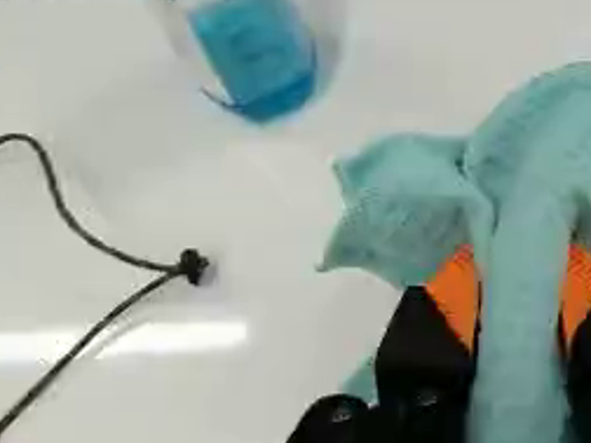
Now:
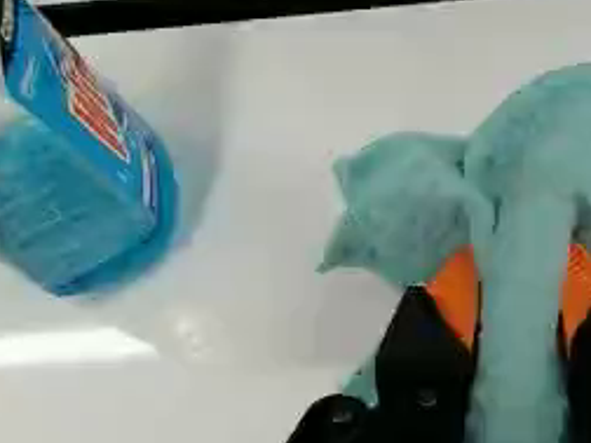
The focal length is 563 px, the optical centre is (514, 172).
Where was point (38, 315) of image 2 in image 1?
[227, 134]
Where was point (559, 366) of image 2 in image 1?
moved
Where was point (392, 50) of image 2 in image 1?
out of view
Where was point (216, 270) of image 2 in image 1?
[351, 107]
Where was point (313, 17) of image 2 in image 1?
out of view
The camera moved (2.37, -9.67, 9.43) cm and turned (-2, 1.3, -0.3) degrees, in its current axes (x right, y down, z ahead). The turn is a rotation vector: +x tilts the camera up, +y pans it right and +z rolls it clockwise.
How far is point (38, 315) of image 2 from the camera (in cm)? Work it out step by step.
Match in image 1: (227, 134)
Lens distortion: small
Without the rotation = (227, 134) rotated by (2, -1.3, 0.3) degrees = (210, 112)
Disparity in y = 112 - 315 = -203 px
Pixels from centre = 112 - 172 = -60 px
Depth = (focal length * move down - pixels from centre * move ahead) / disparity = (563 * (-9.67) - (-60) * 9.43) / (-203) = (-5444.21 - (-565.8)) / (-203) = -4878.41 / (-203) = 24.0 cm
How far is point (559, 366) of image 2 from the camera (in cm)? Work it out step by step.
Match in image 1: it moved, so can't triangulate
Depth by eye ≈ 11.9 cm
